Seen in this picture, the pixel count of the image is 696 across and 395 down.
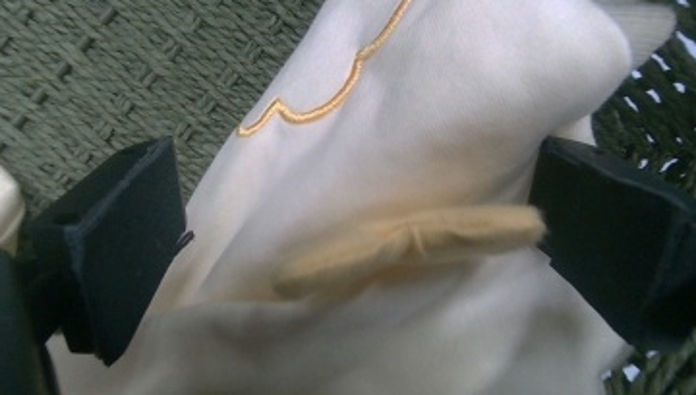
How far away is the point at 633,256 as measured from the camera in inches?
2.92

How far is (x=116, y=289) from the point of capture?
0.231 ft

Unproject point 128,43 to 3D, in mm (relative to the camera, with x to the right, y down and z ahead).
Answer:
(-80, -56, 149)

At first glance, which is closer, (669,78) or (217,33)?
(669,78)

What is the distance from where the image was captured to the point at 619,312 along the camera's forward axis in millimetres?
77

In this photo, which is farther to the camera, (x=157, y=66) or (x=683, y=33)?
(x=157, y=66)

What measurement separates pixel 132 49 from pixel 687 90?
0.183 m

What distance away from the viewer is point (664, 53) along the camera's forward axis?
0.126 metres

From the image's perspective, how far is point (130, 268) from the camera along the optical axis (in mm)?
74

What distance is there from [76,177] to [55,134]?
17 mm

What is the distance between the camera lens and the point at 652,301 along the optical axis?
2.79 inches

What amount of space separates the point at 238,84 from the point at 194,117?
0.021 meters

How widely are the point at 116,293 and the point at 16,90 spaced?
12.3 cm

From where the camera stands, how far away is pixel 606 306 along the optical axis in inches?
3.14

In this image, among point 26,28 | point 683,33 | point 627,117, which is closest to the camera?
point 683,33

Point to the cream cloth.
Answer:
(422, 237)

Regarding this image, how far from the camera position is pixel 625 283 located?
0.076 meters

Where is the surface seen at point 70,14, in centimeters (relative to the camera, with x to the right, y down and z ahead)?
(-10.0, -6.6, 14.5)
